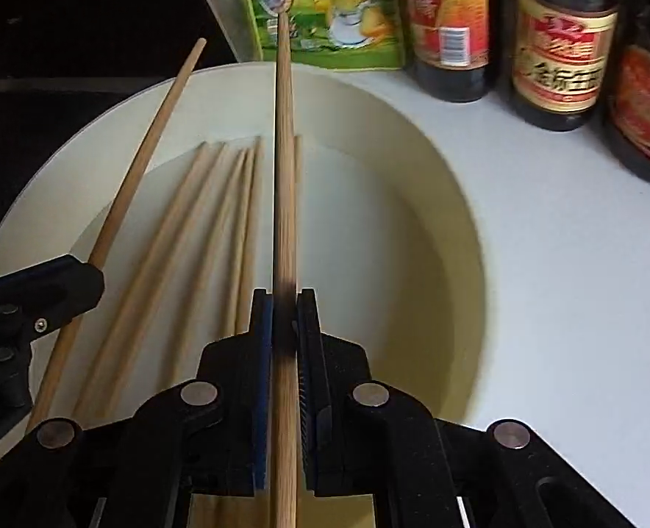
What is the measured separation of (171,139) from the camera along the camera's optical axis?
0.287 m

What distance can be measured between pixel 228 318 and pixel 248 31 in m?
0.242

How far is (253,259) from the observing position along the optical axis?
248 mm

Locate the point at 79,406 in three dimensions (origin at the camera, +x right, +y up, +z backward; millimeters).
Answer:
(-139, -88, -226)

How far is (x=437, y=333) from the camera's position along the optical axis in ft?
0.697

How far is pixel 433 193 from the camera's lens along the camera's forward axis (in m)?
0.211

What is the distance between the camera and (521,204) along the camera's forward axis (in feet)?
0.842

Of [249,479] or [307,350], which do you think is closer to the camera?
[249,479]

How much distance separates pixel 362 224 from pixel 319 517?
15.3cm

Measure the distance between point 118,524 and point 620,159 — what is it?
1.035ft

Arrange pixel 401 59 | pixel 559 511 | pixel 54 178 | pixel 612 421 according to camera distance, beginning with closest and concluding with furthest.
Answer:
pixel 559 511, pixel 612 421, pixel 54 178, pixel 401 59

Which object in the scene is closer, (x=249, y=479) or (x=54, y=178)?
(x=249, y=479)

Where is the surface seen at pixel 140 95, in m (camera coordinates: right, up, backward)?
(-0.117, 0.105, -0.256)

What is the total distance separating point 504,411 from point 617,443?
69 mm

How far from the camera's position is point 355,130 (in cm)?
24.4

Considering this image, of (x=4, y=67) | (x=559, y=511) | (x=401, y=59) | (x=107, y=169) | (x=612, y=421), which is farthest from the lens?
(x=4, y=67)

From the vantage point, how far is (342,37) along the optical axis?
0.308 meters

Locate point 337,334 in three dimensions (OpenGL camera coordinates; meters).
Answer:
(0.007, -0.035, -0.224)

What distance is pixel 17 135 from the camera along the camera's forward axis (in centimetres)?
42.7

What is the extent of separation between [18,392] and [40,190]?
0.212 meters

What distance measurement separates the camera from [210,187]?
279mm

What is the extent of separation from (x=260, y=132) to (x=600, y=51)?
0.221 metres

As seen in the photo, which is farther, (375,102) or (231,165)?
(231,165)
